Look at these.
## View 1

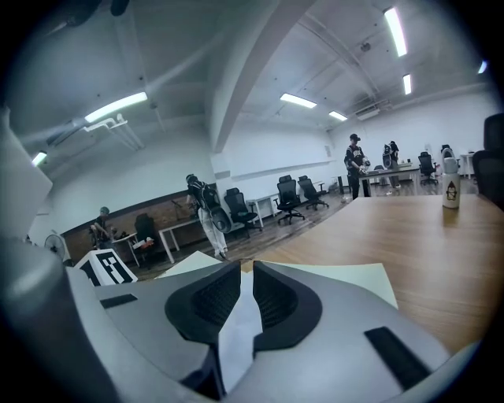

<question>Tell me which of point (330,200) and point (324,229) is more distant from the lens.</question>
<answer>point (330,200)</answer>
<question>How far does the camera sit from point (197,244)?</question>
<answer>2.72 meters</answer>
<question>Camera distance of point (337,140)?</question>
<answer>4.42 meters</answer>
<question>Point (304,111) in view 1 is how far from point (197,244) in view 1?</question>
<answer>5.23 meters</answer>
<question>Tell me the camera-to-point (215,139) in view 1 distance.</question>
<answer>2.25 meters</answer>
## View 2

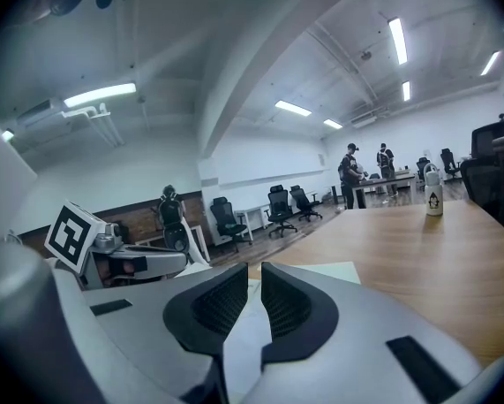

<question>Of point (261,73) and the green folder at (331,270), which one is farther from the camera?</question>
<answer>point (261,73)</answer>
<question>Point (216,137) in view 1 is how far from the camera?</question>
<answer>2.10 meters</answer>
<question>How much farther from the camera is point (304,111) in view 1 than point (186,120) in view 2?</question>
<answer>0.52 meters</answer>
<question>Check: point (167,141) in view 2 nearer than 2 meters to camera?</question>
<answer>no</answer>
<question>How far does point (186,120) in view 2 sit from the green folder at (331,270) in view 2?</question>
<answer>3.68 meters</answer>
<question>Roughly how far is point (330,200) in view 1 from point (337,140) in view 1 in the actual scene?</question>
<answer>3.25 meters</answer>
